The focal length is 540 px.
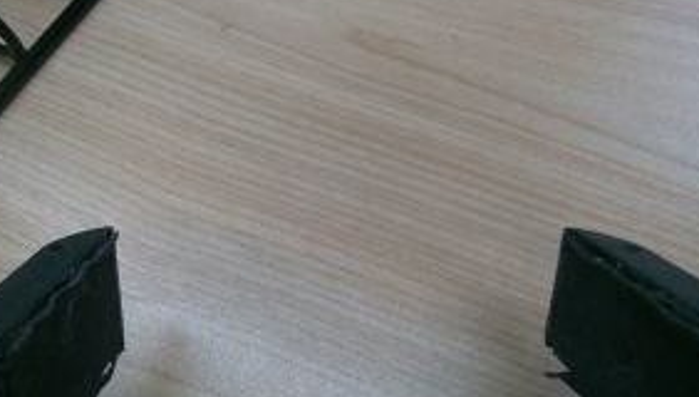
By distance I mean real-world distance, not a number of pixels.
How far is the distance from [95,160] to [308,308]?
0.066 metres

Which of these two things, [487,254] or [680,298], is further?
[487,254]

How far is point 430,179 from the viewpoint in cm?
13.4

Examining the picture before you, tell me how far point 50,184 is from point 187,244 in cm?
3.9

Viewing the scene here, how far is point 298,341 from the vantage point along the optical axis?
11.1 cm

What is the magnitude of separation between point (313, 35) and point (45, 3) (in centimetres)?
8.3

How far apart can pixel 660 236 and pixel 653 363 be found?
0.066m

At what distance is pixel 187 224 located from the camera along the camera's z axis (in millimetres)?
123

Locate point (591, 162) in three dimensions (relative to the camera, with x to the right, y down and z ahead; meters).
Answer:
(0.059, -0.009, 0.140)

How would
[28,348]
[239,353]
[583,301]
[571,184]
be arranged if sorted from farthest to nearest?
[571,184] > [239,353] > [583,301] > [28,348]

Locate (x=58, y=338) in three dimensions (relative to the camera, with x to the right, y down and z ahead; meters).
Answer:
(-0.038, 0.018, 0.065)

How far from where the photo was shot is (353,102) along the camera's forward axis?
0.145m

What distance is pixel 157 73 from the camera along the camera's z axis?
14.6 cm

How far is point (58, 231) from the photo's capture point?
119 millimetres

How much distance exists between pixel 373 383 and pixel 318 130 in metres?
0.064

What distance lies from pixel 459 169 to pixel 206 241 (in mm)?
63

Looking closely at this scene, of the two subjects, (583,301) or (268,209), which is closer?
(583,301)

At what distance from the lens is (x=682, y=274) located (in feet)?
0.256

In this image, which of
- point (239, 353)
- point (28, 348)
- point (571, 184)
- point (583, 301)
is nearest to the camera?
point (28, 348)

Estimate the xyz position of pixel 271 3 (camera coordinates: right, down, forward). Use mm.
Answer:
(-24, -58, 162)

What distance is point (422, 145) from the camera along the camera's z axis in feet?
0.456

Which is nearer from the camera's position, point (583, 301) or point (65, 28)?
point (583, 301)

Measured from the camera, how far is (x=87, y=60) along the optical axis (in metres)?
0.147
